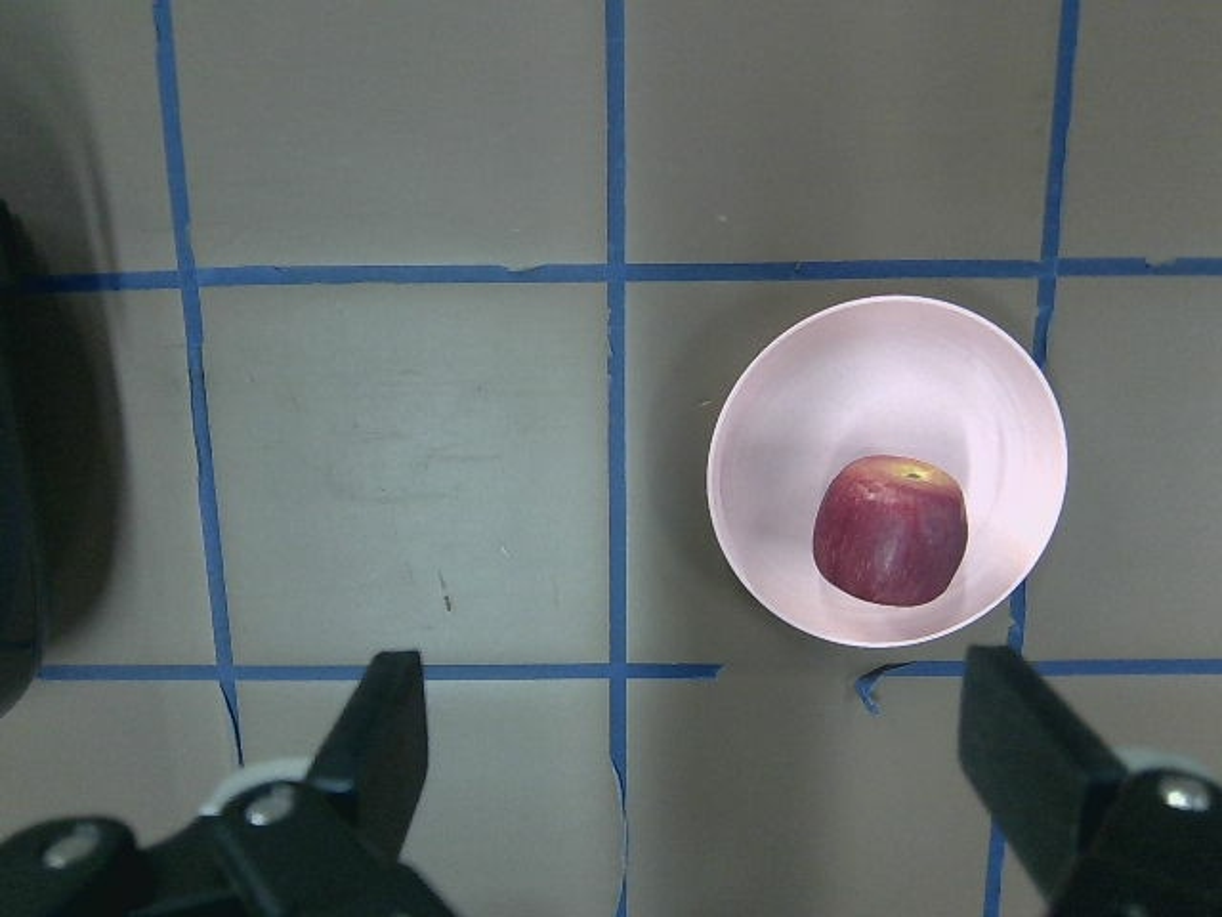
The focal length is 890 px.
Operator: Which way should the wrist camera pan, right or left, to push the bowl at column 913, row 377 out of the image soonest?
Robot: left
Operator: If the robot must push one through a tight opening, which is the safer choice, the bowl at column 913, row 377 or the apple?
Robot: the apple
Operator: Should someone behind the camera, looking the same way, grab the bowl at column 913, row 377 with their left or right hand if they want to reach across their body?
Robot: left
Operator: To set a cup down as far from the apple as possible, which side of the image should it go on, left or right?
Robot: left
